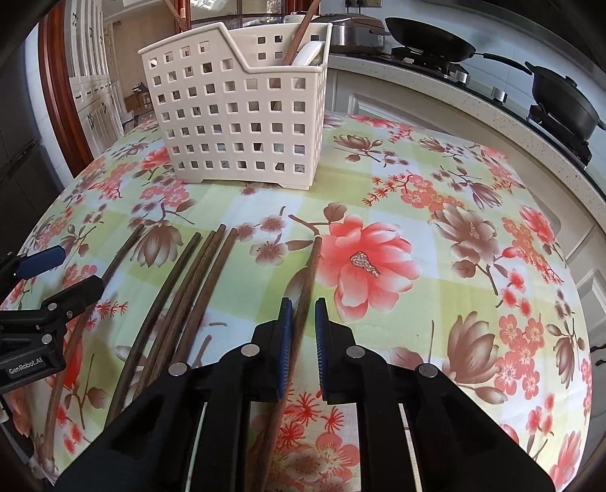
1. In this picture, how far from the camera is the surface at (x=413, y=139)?
30.2 centimetres
2. How far is the surface at (x=217, y=120) from me, looking through this camera?
15.7 centimetres
3. Distance of the surface at (x=291, y=265) from the lens?
15.5 centimetres
4. What's the range from the camera to the surface at (x=362, y=247)?
16.5 centimetres
5. Which has the larger depth value, the surface at (x=254, y=295) or the surface at (x=143, y=86)?
The surface at (x=143, y=86)
6. i need the depth for the surface at (x=151, y=140)
31.2 centimetres
7. Estimate, in the real 3D scene, the distance from the surface at (x=254, y=295) to the surface at (x=143, y=86).
611.8 centimetres
